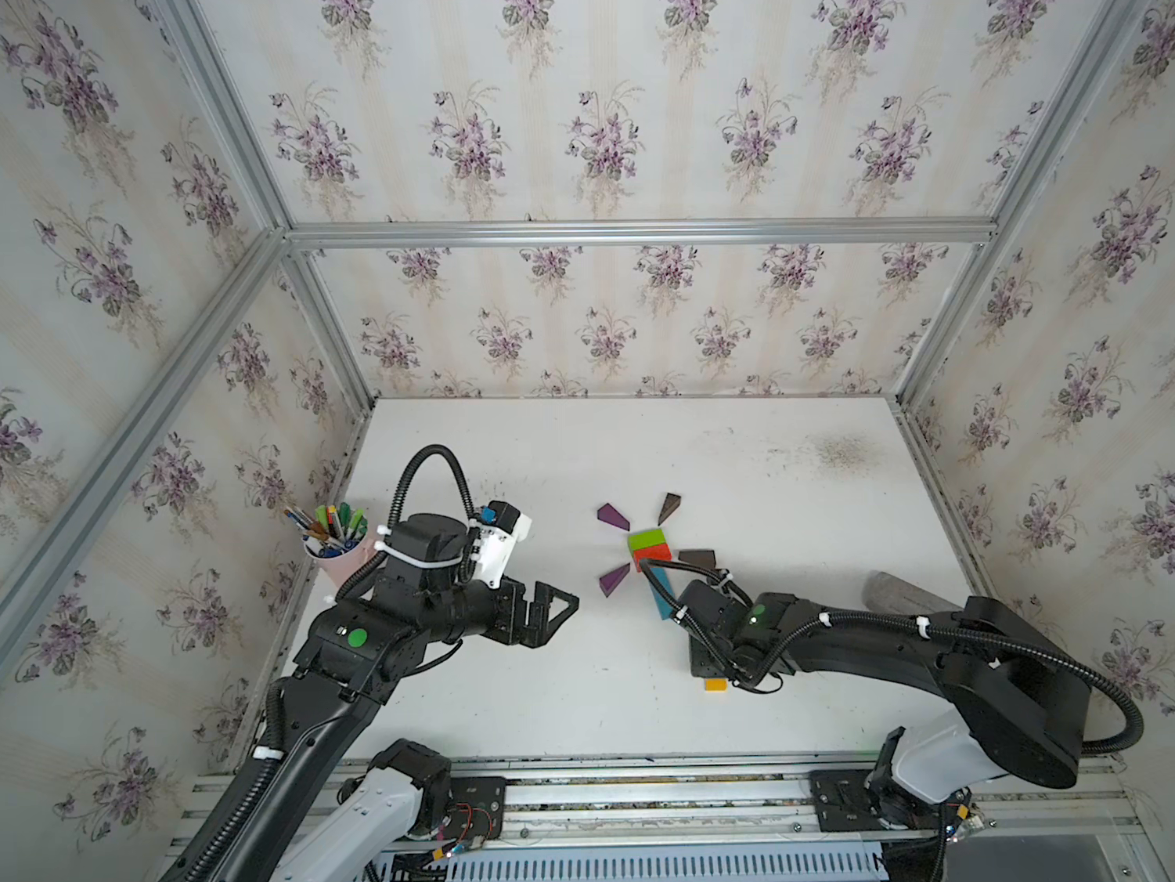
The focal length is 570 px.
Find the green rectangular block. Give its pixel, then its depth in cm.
(646, 539), 99.9 cm
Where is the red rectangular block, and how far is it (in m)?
(639, 540), 1.005 m
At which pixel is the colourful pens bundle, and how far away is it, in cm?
(330, 530), 90.2 cm
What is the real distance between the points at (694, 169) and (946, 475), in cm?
77.5
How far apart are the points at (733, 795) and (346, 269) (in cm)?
105.1
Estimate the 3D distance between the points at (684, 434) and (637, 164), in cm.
50.3
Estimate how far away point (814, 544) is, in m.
1.00
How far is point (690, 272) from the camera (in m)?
1.06
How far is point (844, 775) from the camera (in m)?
0.76
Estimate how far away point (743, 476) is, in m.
1.11
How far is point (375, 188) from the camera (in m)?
0.92
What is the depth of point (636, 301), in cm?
110.5
